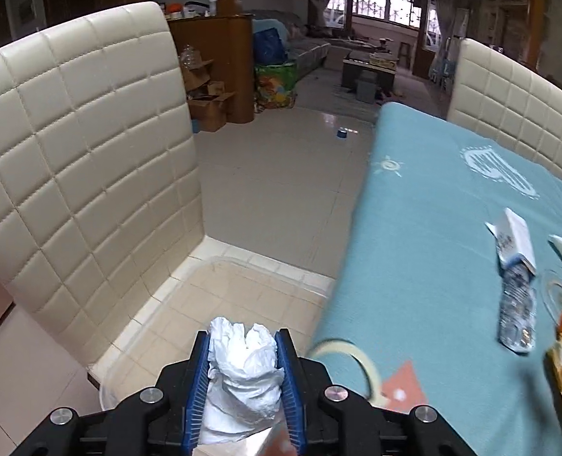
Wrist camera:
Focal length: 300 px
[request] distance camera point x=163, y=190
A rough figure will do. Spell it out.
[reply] Nineteen inches
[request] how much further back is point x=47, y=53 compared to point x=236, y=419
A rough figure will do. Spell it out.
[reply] Five inches
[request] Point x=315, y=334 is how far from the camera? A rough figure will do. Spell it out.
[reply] Eight inches
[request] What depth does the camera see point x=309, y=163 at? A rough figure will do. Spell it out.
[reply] Seventy-two inches
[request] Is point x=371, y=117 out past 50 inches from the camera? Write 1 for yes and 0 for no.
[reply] 1
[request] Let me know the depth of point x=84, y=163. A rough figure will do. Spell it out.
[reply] Thirteen inches
